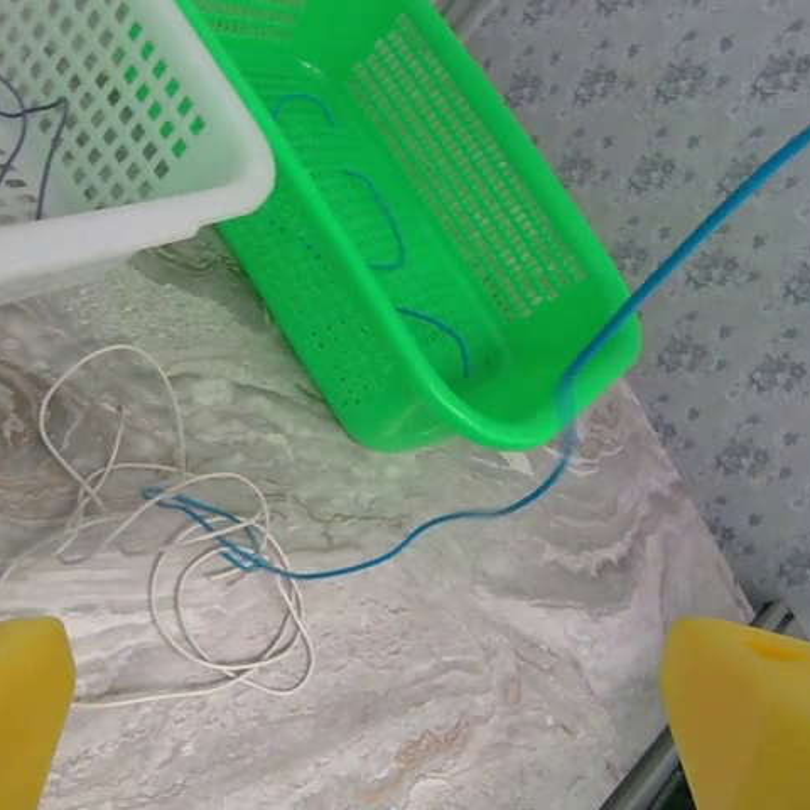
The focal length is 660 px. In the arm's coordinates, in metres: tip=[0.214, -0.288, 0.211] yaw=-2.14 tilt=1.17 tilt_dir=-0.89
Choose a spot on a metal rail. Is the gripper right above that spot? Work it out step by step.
Metal rail: pixel (652, 778)
Spot straight below the gripper: (18, 779)
Gap right in the image ≈ 0.355 m
Gap up in the image ≈ 0.023 m
Image right, in the arm's axes = (cos(yaw), sin(yaw)) = (cos(-2.14), sin(-2.14)) = (-0.539, -0.842)
Image up, in the arm's axes = (-sin(yaw), cos(yaw)) = (0.842, -0.539)
Move = gap right · image right + gap up · image up = 0.355 · (-0.539, -0.842) + 0.023 · (0.842, -0.539) = (-0.172, -0.311) m
New position = tip + move = (0.214, -0.288) + (-0.172, -0.311) = (0.042, -0.599) m
Distance to move = √((-0.172)² + (-0.311)²) = 0.355 m
Lined up (within 0.02 m)? 0.355 ≥ 0.02, so no
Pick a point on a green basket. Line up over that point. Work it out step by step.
Green basket: pixel (449, 397)
Spot straight below the gripper: (18, 779)
Gap right in the image ≈ 0.116 m
Gap up in the image ≈ 0.150 m
Image right, in the arm's axes = (cos(yaw), sin(yaw)) = (cos(-2.14), sin(-2.14)) = (-0.539, -0.842)
Image up, in the arm's axes = (-sin(yaw), cos(yaw)) = (0.842, -0.539)
Move = gap right · image right + gap up · image up = 0.116 · (-0.539, -0.842) + 0.150 · (0.842, -0.539) = (0.064, -0.179) m
New position = tip + move = (0.214, -0.288) + (0.064, -0.179) = (0.278, -0.467) m
Distance to move = √(0.064² + (-0.179)²) = 0.190 m
Already lined up (within 0.02 m)? 0.190 ≥ 0.02, so no
